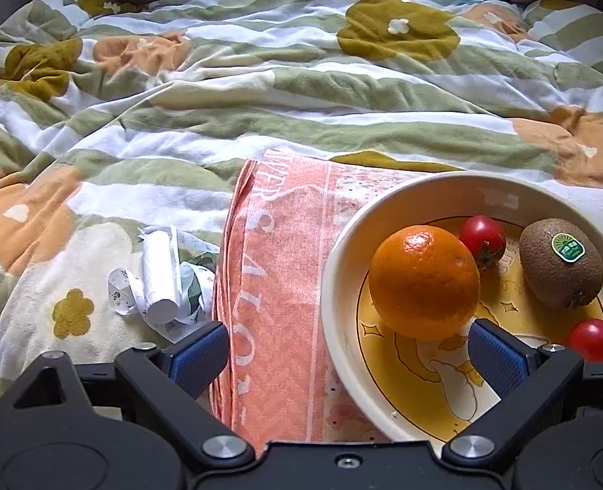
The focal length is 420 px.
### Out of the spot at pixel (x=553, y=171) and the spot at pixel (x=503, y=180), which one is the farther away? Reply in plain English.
Looks like the spot at pixel (x=553, y=171).

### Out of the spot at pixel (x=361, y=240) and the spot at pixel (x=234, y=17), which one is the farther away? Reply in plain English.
Looks like the spot at pixel (x=234, y=17).

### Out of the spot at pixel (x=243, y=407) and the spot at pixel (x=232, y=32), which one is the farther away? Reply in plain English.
Looks like the spot at pixel (x=232, y=32).

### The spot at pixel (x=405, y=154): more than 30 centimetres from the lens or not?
Yep

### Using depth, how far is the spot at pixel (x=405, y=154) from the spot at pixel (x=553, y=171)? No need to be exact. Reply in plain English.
approx 24 centimetres

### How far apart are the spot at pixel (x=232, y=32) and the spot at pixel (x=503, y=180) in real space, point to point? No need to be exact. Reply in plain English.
It's about 78 centimetres.

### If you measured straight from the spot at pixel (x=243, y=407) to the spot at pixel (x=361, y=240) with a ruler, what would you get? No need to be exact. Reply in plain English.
Approximately 12 centimetres.

